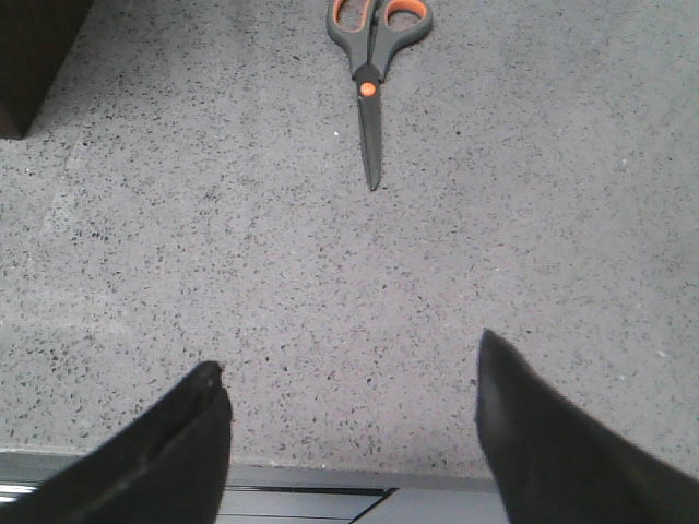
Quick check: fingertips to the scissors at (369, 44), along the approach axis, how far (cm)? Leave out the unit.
32.2
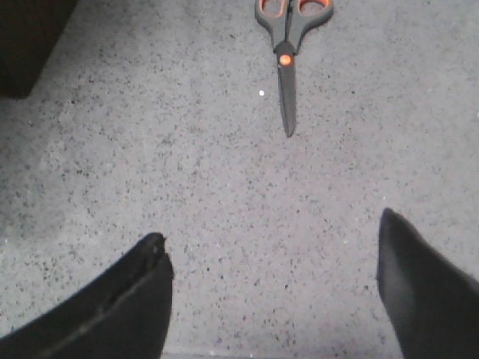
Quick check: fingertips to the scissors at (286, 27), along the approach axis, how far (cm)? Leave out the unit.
32.7
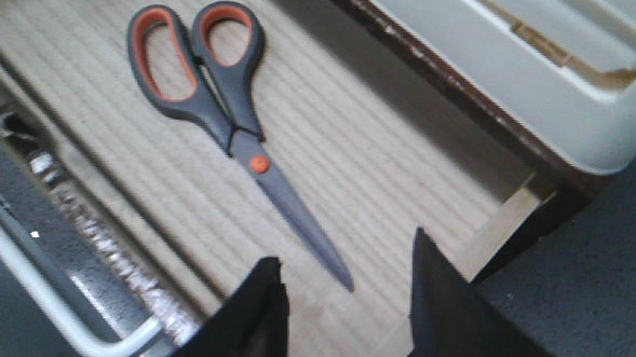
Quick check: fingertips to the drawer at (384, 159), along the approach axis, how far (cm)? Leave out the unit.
17.9
